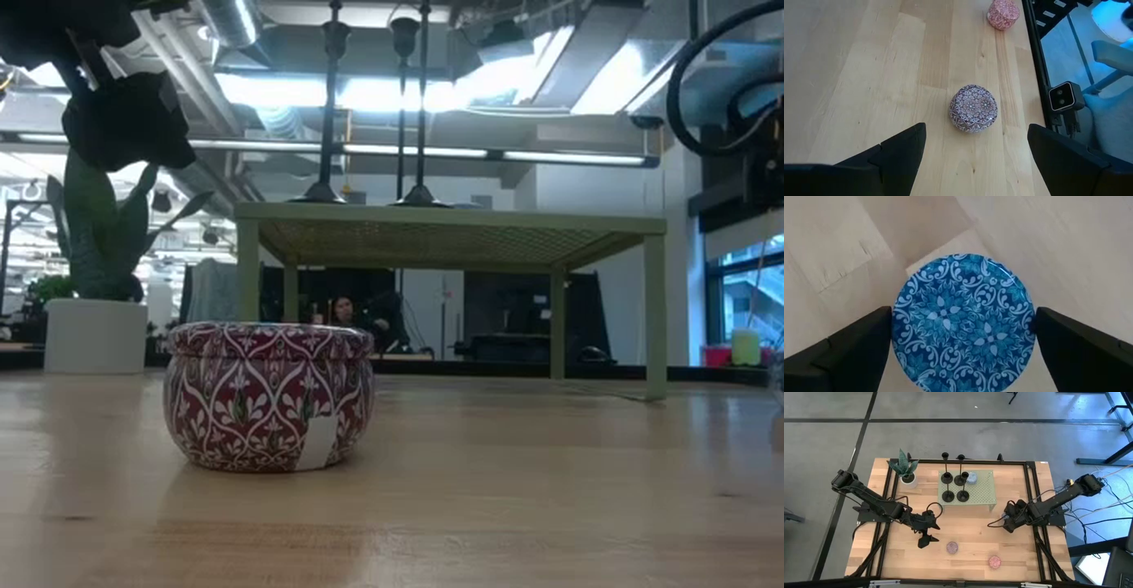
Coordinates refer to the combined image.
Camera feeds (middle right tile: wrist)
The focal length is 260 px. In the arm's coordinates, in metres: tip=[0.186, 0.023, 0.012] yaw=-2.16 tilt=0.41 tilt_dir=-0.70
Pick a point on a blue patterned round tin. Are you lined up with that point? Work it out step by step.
Blue patterned round tin: pixel (964, 323)
Spot straight below the gripper: (967, 317)
Error right in the picture ~ -0.002 m
Error up in the picture ~ -0.002 m
Picture right, in the arm's axes = (cos(yaw), sin(yaw)) = (cos(-2.16), sin(-2.16)) = (-0.556, -0.831)
Picture up, in the arm's axes = (-sin(yaw), cos(yaw)) = (0.831, -0.556)
Move = error right * picture right + error up * picture up = -0.002 * (-0.556, -0.831) + (-0.002) * (0.831, -0.556) = (-0.001, 0.003) m
New position = tip + move = (0.186, 0.023) + (-0.001, 0.003) = (0.185, 0.026) m
Length of the move = sqrt((-0.001)**2 + 0.003**2) = 0.003 m
Lined up (within 0.02 m)? 0.003 < 0.02, so yes
